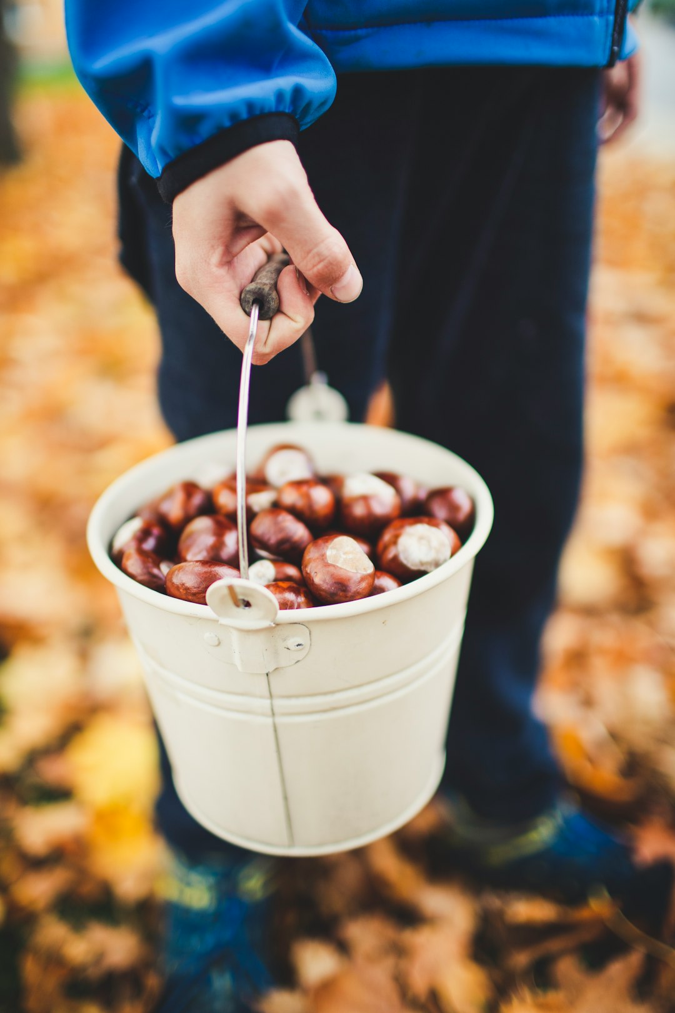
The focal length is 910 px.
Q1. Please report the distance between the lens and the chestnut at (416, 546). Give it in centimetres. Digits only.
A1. 38.7

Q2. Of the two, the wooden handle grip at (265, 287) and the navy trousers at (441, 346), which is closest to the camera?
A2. wooden handle grip

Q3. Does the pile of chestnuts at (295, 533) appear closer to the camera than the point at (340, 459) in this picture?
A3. yes

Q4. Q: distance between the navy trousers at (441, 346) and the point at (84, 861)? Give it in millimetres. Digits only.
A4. 351

